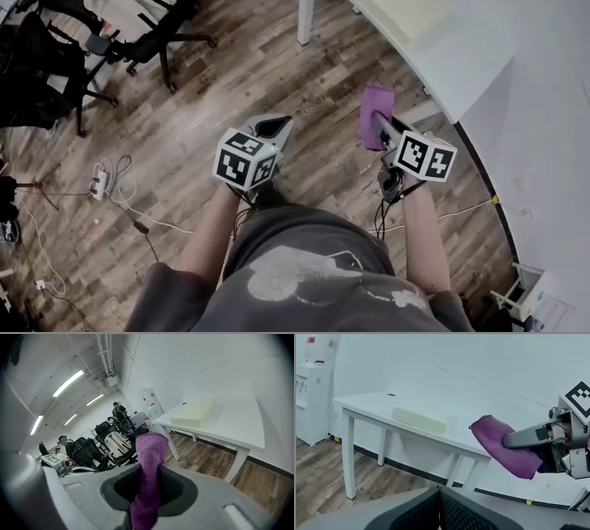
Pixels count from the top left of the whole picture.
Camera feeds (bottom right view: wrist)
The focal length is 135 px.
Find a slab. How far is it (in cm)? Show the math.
Location: (418, 420)
Edges: (392, 413), (445, 430)
Span in pixels = sqrt((445 - 392)^2 + (430 - 413)^2) = 56 px
Real span ≈ 24.4 cm
Distance from the camera = focal length * real span / span in pixels = 135 * 24.4 / 56 = 58.8 cm
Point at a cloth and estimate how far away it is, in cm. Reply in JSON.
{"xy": [502, 449], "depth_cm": 23.5}
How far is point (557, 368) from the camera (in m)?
0.935
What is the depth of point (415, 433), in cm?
59.5
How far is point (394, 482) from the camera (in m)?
1.204
